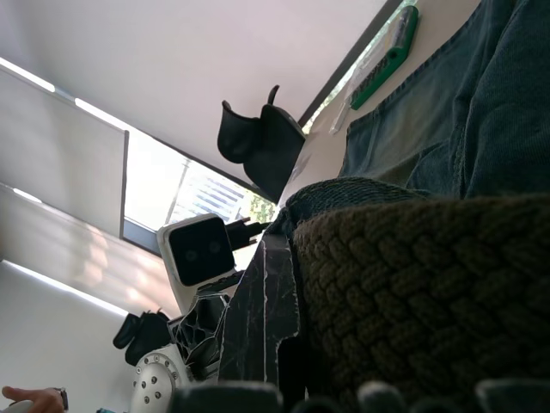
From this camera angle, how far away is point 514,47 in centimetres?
22.5

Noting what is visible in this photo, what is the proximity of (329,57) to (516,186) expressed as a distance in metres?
0.884

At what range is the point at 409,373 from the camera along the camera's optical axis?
61 millimetres

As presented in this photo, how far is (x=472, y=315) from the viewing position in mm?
57

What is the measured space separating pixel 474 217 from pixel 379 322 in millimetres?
27

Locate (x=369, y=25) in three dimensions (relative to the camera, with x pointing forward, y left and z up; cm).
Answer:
(83.1, -22.7, 44.9)

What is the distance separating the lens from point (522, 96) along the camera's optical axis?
0.193 meters

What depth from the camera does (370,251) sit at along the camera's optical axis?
0.065 m

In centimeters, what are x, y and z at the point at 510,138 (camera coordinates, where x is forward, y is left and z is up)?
(18.4, -12.9, 3.7)

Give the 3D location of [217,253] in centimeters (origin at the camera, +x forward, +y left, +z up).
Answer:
(23.7, 4.3, -3.4)

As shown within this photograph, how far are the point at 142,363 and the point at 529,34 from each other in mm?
370

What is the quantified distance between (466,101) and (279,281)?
251mm

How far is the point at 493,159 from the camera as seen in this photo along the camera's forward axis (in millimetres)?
191

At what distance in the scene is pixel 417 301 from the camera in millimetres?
63

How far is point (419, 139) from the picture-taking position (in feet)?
1.082

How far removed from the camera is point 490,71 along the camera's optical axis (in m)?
0.229

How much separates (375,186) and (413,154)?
246mm

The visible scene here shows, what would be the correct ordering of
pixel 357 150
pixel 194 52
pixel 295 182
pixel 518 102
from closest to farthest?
pixel 518 102
pixel 357 150
pixel 295 182
pixel 194 52

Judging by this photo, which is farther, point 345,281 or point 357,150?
point 357,150

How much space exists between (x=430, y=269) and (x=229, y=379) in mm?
44

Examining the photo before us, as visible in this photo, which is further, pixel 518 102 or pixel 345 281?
pixel 518 102

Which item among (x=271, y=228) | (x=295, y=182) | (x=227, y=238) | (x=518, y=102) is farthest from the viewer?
(x=295, y=182)

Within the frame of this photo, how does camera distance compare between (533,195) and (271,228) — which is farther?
(271,228)
